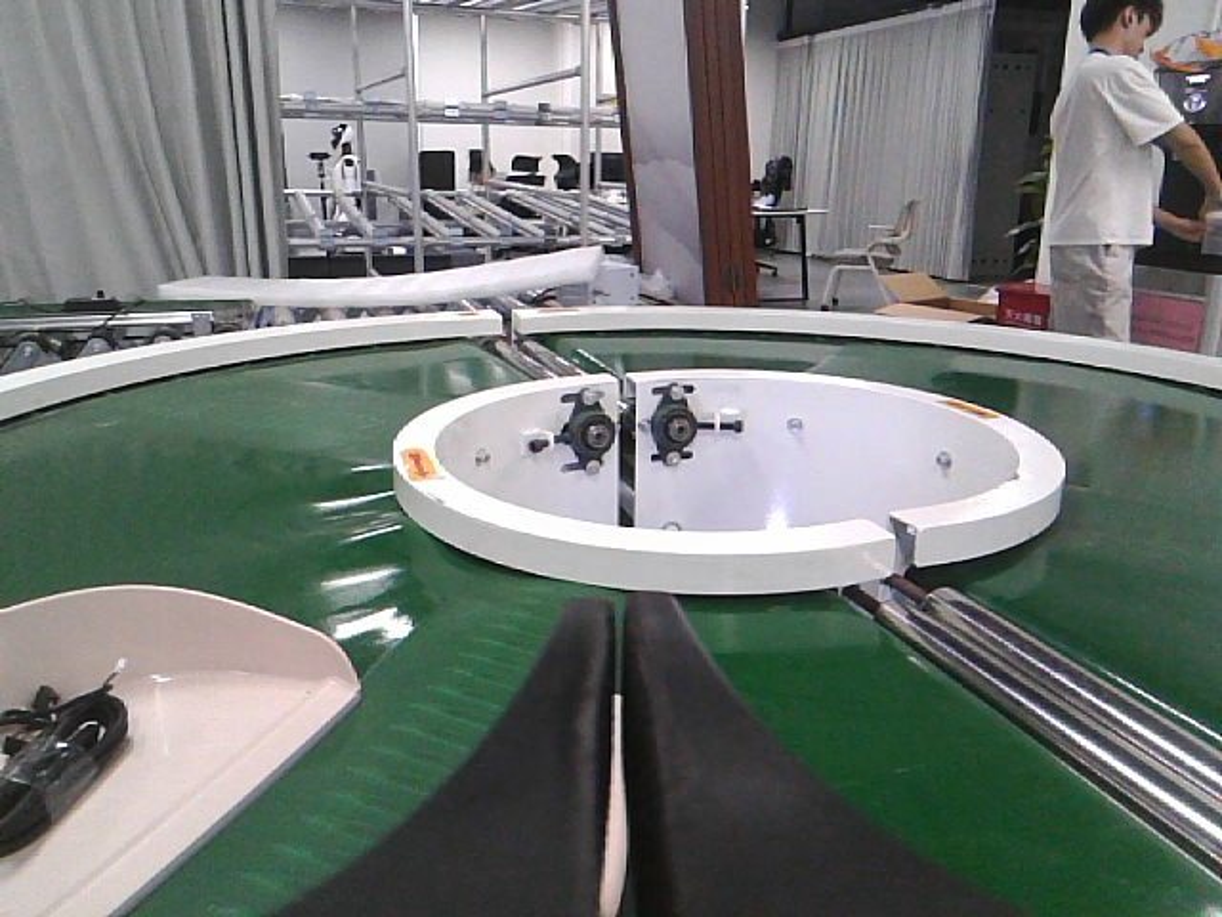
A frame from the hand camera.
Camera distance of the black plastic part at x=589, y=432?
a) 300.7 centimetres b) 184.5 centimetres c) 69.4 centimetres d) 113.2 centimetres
d

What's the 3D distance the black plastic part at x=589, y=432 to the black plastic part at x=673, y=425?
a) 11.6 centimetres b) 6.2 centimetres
a

